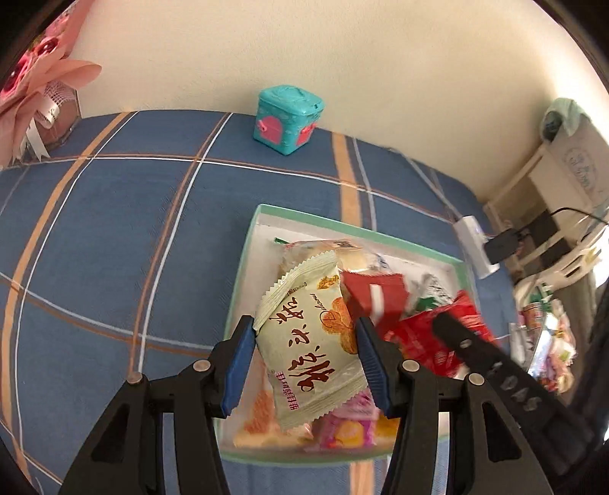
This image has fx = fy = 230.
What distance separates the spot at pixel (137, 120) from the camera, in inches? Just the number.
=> 11.2
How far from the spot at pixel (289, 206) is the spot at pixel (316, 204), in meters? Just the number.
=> 0.036
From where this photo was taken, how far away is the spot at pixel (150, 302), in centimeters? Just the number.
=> 18.0
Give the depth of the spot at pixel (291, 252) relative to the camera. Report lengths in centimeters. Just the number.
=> 19.0
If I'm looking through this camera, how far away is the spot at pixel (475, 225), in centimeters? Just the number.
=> 34.8
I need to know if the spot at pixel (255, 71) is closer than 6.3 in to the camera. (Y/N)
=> N
